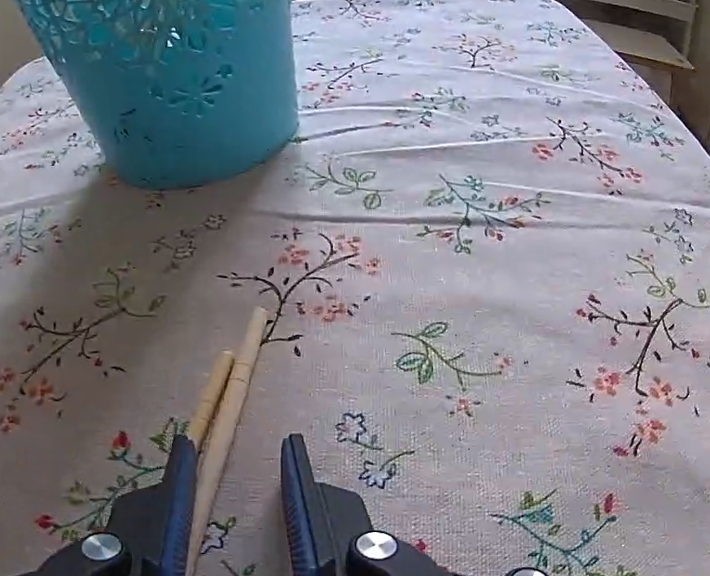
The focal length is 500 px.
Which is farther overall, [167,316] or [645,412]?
[167,316]

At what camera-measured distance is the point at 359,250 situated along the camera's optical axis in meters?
0.18

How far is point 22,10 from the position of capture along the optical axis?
0.478 ft

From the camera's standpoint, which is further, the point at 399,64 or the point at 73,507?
the point at 399,64

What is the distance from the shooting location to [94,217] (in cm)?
20.4

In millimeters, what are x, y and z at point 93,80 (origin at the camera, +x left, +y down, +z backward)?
(98, -85, -167)

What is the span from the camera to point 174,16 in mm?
153

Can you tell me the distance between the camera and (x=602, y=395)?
0.442 feet

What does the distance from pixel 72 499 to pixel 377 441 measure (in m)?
0.09

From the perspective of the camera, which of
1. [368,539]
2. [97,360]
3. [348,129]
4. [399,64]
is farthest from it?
[399,64]

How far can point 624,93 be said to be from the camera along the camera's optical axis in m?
0.25

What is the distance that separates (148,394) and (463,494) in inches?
3.81

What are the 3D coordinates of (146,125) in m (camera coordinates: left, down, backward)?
(0.081, -0.068, -0.184)

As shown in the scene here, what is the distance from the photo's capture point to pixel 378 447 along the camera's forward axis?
5.08 inches

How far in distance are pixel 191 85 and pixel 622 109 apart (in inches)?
8.86

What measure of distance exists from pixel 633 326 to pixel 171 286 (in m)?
0.16

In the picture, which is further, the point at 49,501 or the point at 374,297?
the point at 374,297

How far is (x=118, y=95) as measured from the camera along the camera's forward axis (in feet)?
0.56

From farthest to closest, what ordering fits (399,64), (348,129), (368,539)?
(399,64) → (348,129) → (368,539)

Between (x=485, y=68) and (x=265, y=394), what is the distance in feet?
0.77

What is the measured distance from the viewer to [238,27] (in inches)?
6.72

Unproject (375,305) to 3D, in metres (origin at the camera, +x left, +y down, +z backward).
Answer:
(-0.007, 0.006, -0.162)

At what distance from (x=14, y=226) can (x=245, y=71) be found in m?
0.14
